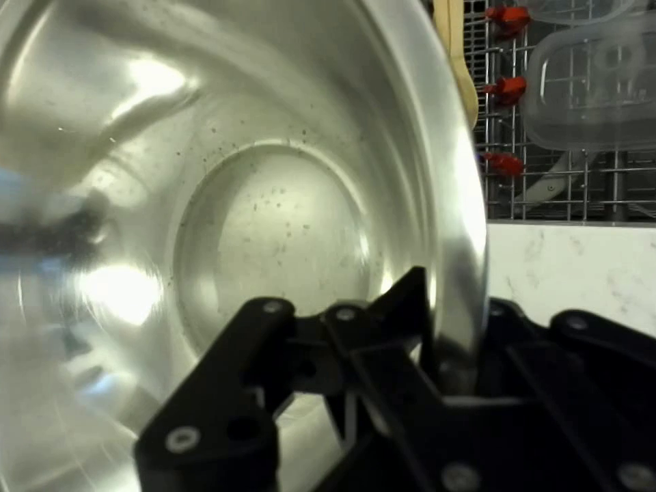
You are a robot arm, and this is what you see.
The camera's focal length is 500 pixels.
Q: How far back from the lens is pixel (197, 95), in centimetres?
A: 21 centimetres.
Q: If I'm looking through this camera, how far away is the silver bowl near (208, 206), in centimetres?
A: 23 centimetres.
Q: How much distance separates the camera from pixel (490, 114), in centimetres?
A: 70 centimetres.
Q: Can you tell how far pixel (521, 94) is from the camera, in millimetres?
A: 653 millimetres.
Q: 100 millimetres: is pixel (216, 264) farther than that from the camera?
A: Yes.
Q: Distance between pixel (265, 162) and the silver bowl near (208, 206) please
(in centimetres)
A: 4 centimetres.
